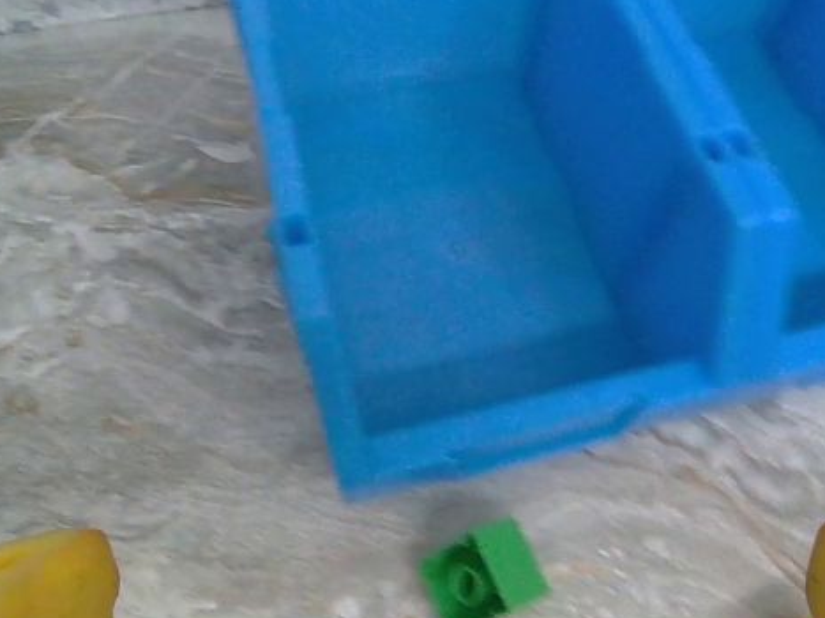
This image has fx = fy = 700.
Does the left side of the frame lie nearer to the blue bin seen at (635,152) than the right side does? no
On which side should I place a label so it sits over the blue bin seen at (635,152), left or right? right
